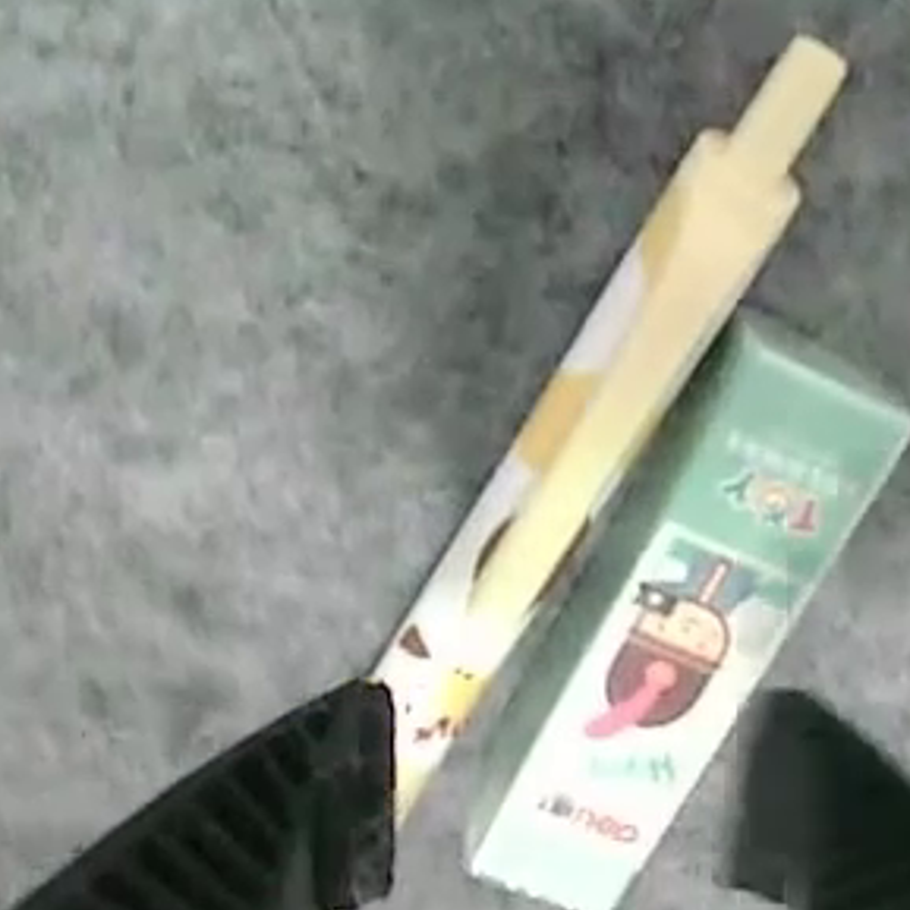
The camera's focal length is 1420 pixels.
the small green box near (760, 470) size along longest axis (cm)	5.9
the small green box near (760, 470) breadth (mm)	20
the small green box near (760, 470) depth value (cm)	12.3
